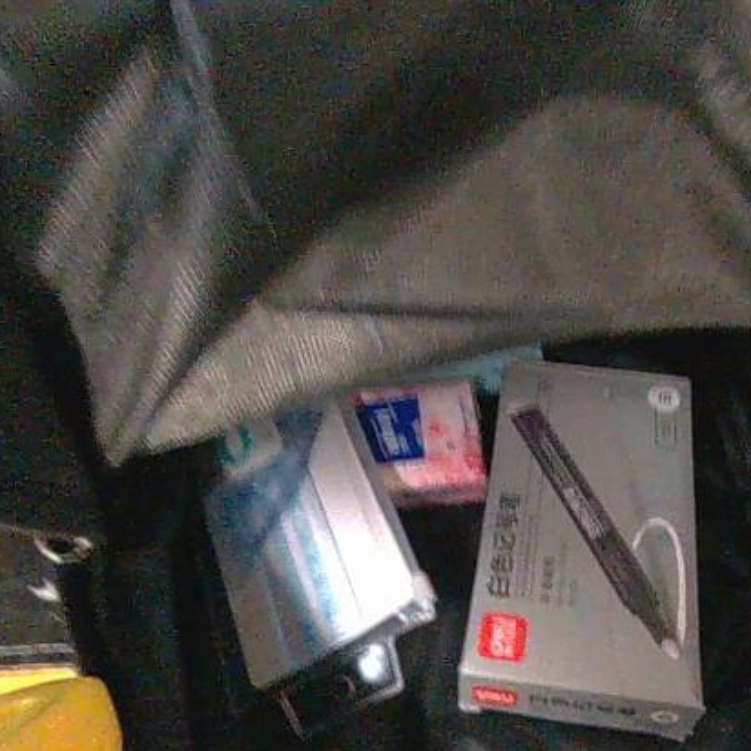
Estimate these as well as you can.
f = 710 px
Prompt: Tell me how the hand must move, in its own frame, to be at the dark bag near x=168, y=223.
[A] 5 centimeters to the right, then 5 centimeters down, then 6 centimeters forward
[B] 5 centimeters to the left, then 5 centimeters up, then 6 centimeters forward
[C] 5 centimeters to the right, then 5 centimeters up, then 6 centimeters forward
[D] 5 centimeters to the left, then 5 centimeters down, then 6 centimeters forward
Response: B

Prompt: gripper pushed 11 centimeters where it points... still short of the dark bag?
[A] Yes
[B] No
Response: B

